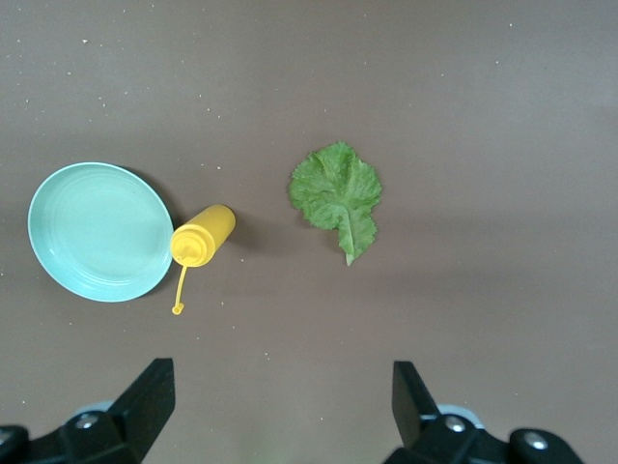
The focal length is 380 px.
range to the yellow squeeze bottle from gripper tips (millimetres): 249
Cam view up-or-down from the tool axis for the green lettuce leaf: up
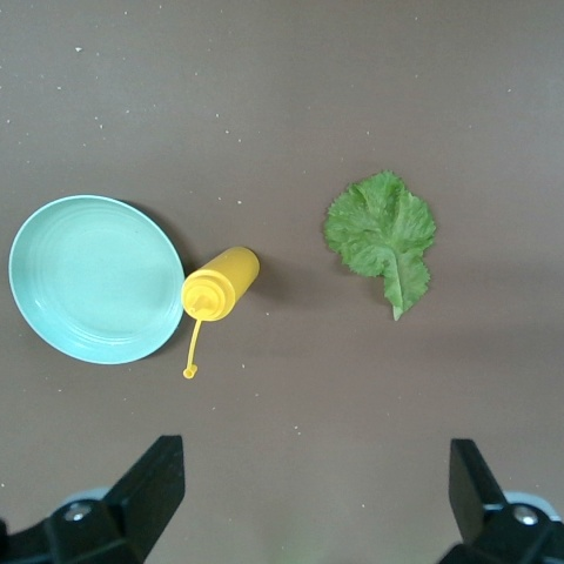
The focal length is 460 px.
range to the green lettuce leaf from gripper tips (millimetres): 379
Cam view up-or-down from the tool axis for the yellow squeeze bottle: up
